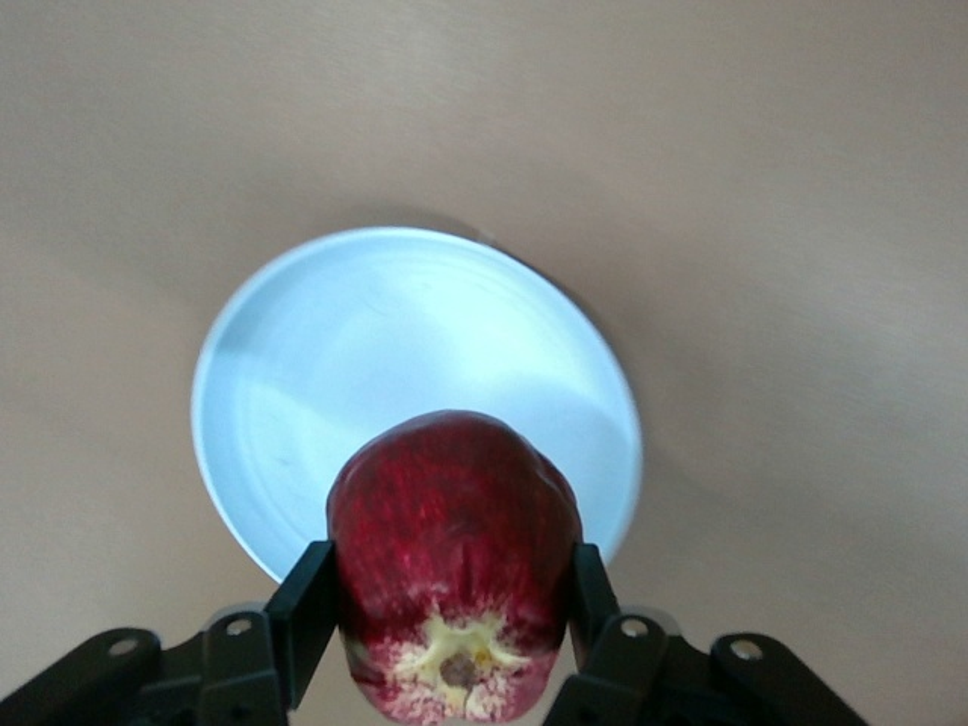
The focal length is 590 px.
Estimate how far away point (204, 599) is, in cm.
33.6
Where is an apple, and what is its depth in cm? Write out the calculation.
Pixel: (456, 525)
Edge pixels: (340, 581), (570, 555)
Span in pixels = √((570 − 340)² + (581 − 555)²) = 231 px
Real span ≈ 5.5 cm
Distance from the camera = focal length × real span ÷ span in pixels = 590 × 5.5 ÷ 231 = 14.0 cm
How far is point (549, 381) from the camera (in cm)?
25.8
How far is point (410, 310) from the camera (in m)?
0.260
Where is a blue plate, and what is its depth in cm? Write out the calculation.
Pixel: (371, 328)
Edge pixels: (193, 412), (626, 384)
Span in pixels = √((626 − 193)² + (412 − 384)²) = 434 px
Real span ≈ 19.4 cm
Distance from the camera = focal length × real span ÷ span in pixels = 590 × 19.4 ÷ 434 = 26.4 cm
